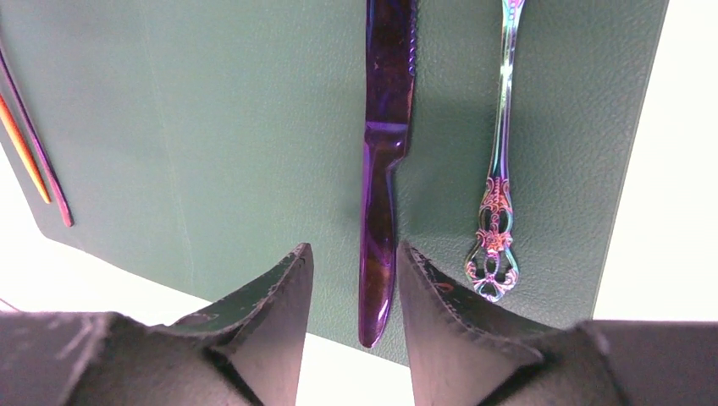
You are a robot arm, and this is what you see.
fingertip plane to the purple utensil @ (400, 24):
2.0 inches
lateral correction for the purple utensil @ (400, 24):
Right
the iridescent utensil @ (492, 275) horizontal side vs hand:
Right
